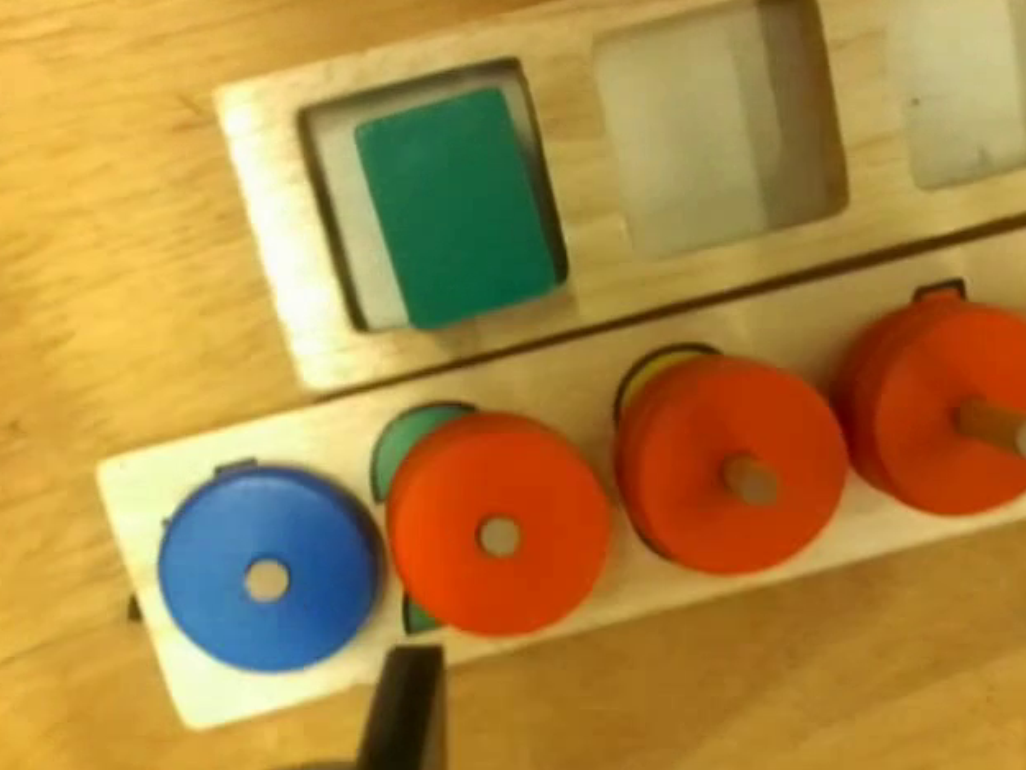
Along the image's vertical axis, the blue disc is displaced from the green block seen at (458,206) in this direction: down.
The horizontal direction the pale pegged board seen at (219,693) must move in the image to reach the green block seen at (458,206) is right.
Since the green block seen at (458,206) won't move, the blue disc must go to the right in the image to meet it.
In image terms, the vertical direction the pale pegged board seen at (219,693) must move to reach the green block seen at (458,206) is up.
